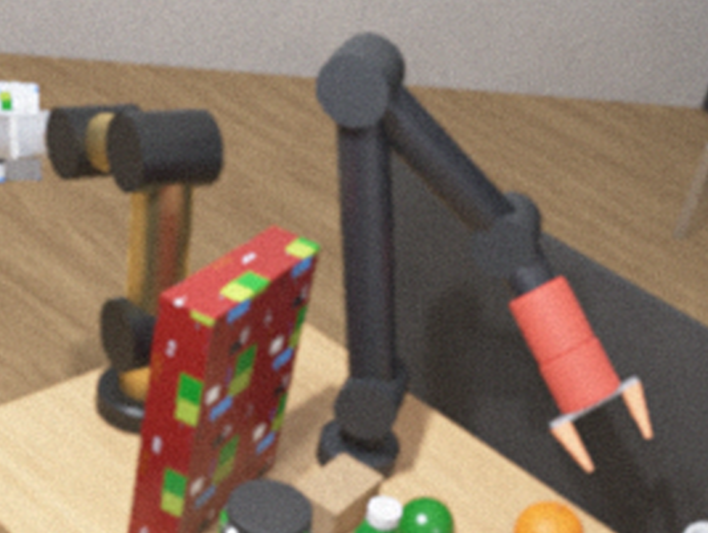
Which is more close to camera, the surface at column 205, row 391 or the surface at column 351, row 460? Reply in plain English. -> Between the surface at column 205, row 391 and the surface at column 351, row 460, the one more in the foreground is the surface at column 205, row 391.
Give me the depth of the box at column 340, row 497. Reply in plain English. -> From where the picture was taken, the box at column 340, row 497 is about 1.27 m away.
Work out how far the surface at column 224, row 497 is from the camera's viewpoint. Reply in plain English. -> The photo places the surface at column 224, row 497 at a depth of 1.27 m.
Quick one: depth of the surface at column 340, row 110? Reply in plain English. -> In camera coordinates, the surface at column 340, row 110 has a depth of 1.17 m.
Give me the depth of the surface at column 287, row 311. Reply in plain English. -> The distance between the lens and the surface at column 287, row 311 is 1.22 m.
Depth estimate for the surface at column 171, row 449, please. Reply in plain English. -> In camera coordinates, the surface at column 171, row 449 has a depth of 1.16 m.
